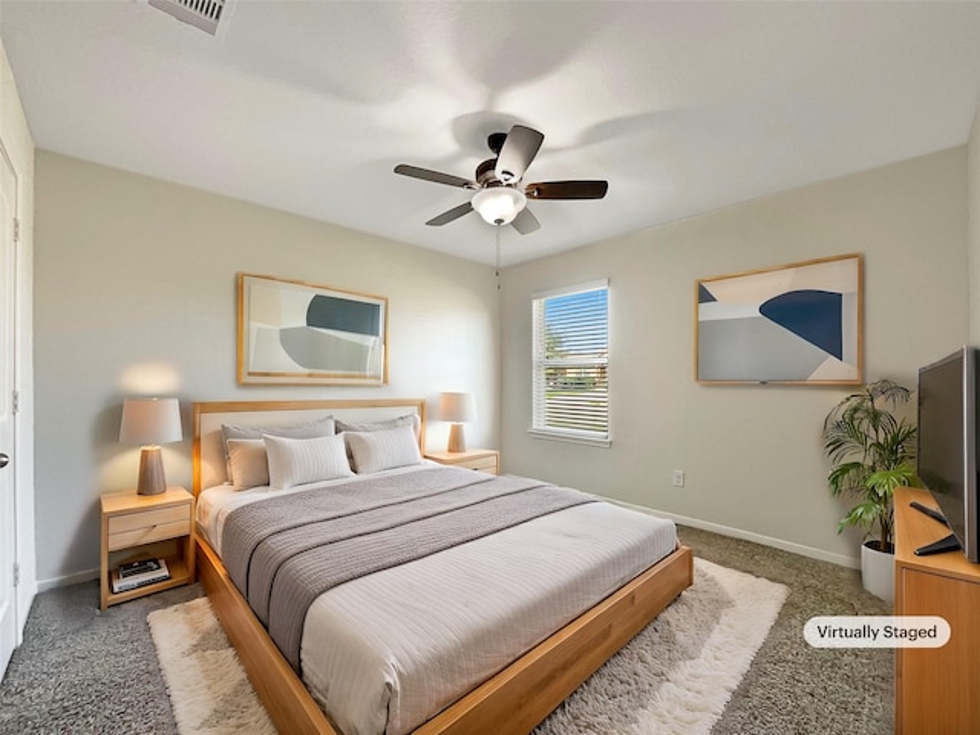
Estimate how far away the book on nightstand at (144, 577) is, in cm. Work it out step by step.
Edge pixels: (111, 581), (167, 567)
Physical size ≈ 33.2 cm
Size in pixels = √((167 - 111)² + (581 - 567)²) = 58 px
Focal length ≈ 440 px
Depth = focal length × physical size / size in pixels = 440 × 33.2 / 58 = 251.9 cm
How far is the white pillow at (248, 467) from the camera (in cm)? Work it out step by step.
Edge pixels: (248, 439), (248, 490)
Physical size ≈ 32.7 cm
Size in pixels = 490 - 439 = 51 px
Depth = focal length × physical size / size in pixels = 440 × 32.7 / 51 = 282.1 cm
